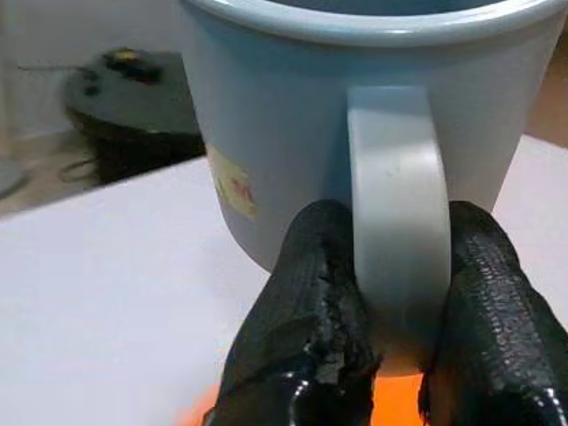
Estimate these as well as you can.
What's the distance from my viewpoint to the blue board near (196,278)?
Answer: no blue board in view
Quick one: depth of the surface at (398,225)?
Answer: 2.6 in
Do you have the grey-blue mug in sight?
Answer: yes
